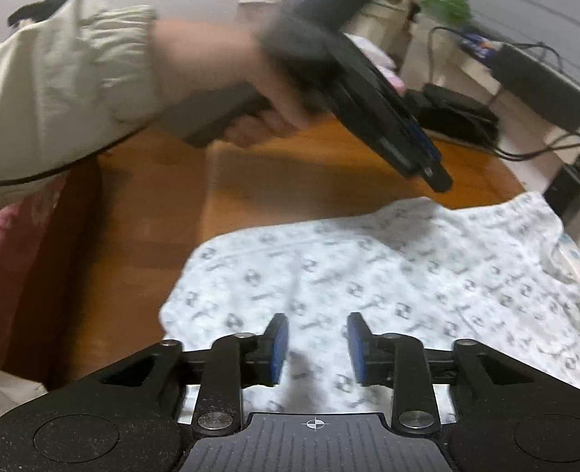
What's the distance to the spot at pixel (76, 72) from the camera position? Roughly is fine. 19 centimetres
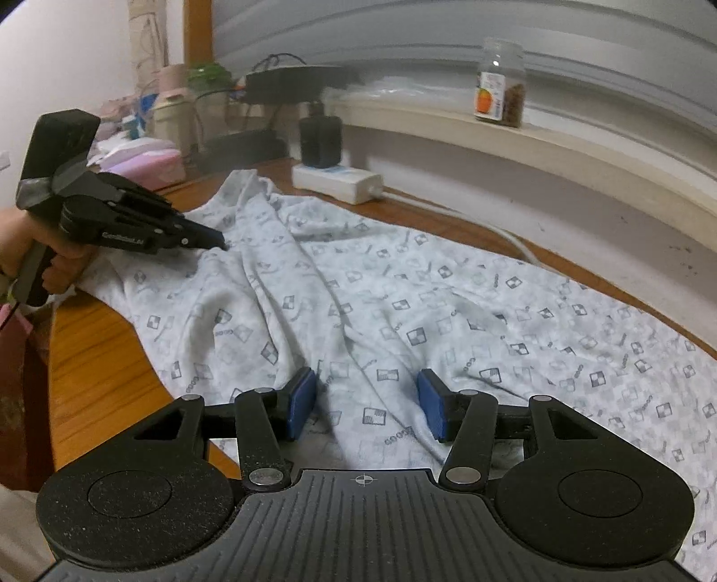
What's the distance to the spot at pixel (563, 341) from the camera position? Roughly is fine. 16 centimetres
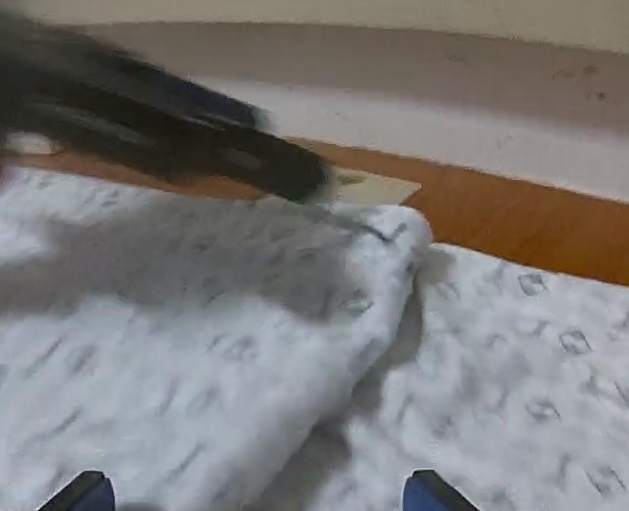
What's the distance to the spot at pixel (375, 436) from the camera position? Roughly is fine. 20 centimetres
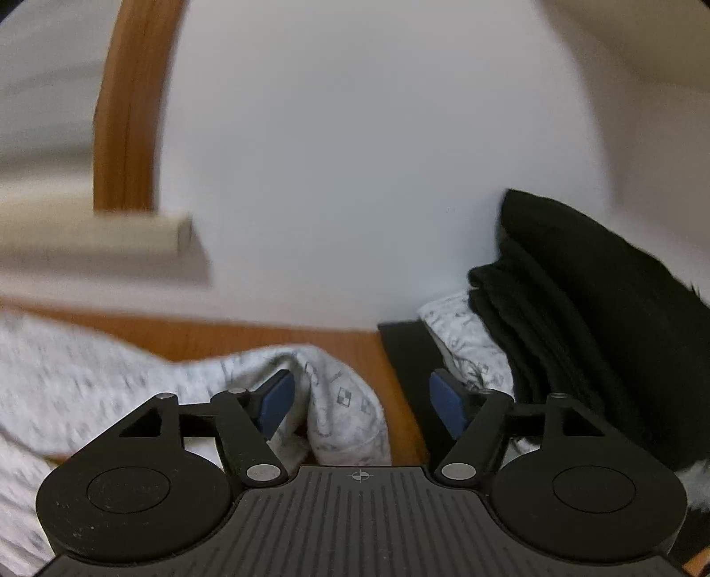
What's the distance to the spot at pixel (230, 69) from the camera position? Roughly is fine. 23 centimetres
